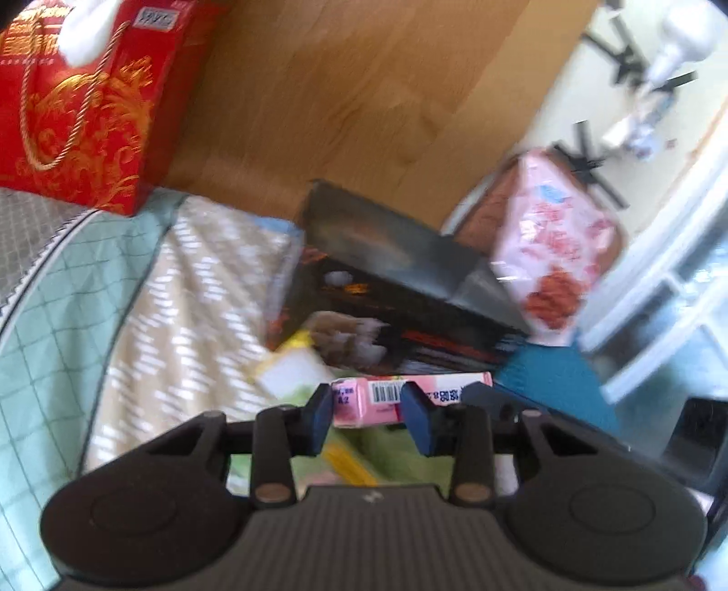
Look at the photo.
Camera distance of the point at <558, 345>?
The point at <558, 345> is at a depth of 456 millimeters.
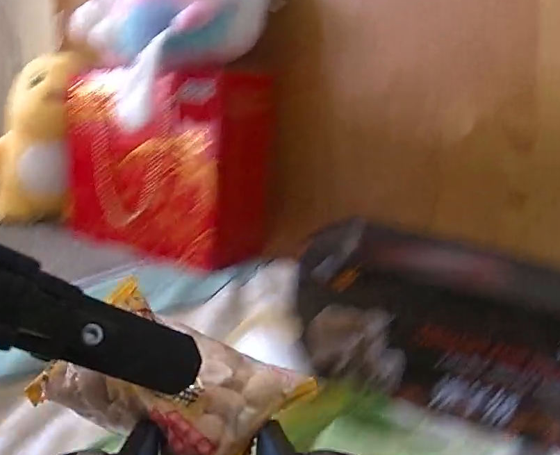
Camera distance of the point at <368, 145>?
The point at <368, 145> is at a depth of 499 millimeters.
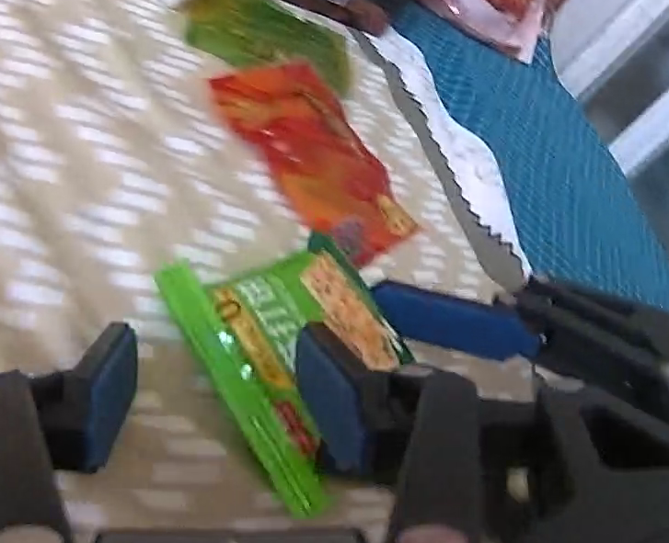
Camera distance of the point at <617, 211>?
The point at <617, 211> is at a depth of 534 millimeters.
